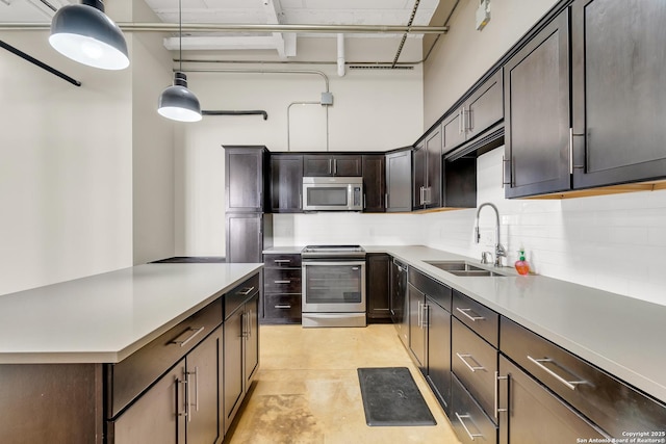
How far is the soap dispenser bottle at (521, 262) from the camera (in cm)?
195.4
